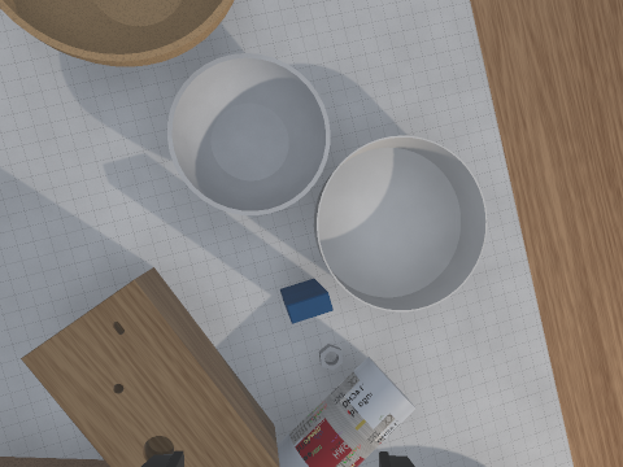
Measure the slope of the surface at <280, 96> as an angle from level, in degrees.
Roughly 51°
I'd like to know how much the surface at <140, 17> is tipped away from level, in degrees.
Roughly 0°
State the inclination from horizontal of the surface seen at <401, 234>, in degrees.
Roughly 0°
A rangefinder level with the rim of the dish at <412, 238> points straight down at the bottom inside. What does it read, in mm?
Roughly 38 mm
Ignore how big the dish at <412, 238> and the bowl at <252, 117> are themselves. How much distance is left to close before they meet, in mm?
Roughly 7 mm
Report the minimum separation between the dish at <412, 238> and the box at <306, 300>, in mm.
Roughly 10 mm
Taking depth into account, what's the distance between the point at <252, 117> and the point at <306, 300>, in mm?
Roughly 142 mm
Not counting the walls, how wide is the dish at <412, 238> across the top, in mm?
Roughly 119 mm
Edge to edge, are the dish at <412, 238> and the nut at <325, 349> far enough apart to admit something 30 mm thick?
Yep
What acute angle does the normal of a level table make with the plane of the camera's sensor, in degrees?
Roughly 83°
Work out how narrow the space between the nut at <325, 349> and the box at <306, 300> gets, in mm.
Roughly 39 mm
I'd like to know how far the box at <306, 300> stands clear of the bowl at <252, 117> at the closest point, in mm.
Roughly 56 mm
